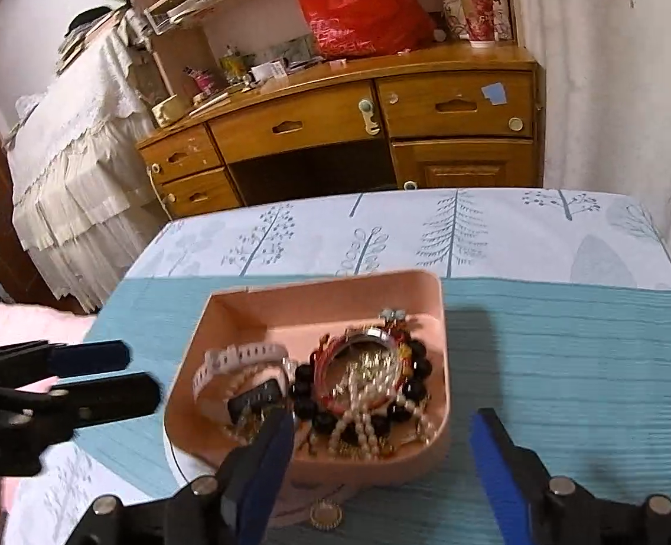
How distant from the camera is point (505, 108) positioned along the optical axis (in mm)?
647

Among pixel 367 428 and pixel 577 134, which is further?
pixel 577 134

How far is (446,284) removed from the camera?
275mm

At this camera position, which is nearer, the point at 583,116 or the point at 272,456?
the point at 272,456

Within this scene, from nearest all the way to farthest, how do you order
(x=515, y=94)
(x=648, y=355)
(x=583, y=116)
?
1. (x=648, y=355)
2. (x=583, y=116)
3. (x=515, y=94)

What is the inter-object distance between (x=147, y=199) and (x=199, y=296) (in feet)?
3.503

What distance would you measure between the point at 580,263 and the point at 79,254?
1822 millimetres

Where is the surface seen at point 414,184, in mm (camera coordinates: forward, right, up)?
(862, 190, 221)

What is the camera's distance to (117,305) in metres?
0.422

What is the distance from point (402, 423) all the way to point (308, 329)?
4.41 inches

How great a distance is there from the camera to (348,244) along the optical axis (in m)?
0.350

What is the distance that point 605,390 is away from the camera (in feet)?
0.553

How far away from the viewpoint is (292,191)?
1.266 meters

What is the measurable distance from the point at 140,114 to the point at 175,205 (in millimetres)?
395

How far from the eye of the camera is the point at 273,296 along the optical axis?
267 millimetres

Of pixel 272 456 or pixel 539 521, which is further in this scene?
pixel 272 456

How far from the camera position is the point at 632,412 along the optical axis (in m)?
0.151

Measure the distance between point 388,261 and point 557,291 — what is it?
144mm

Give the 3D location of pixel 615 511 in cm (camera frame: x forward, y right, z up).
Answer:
(5.1, 6.4, -5.4)

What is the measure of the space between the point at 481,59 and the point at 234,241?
60.3cm

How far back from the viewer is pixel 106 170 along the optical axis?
106.6 cm

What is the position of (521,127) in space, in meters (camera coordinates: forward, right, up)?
(0.660, 0.383, 0.327)

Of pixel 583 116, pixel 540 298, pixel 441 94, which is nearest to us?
pixel 540 298
